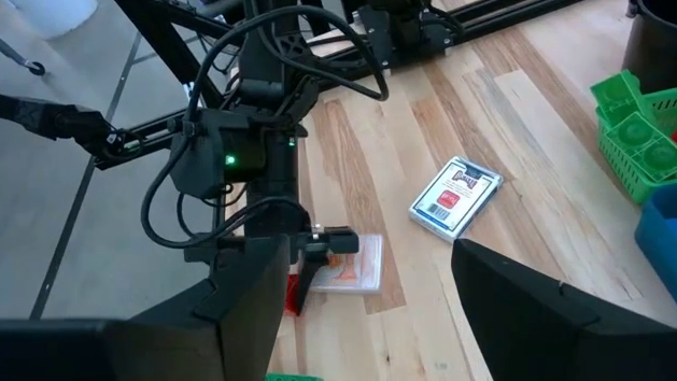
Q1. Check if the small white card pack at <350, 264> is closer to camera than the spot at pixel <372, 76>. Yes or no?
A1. yes

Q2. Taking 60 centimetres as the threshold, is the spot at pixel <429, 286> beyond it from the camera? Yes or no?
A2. no

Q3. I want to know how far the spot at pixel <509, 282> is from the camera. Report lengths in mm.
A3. 76 millimetres

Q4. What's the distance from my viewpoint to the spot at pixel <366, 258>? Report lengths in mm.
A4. 414 millimetres

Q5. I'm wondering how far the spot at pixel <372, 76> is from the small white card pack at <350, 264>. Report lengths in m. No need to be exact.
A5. 0.36 metres

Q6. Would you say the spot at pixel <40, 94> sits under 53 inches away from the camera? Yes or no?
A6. no

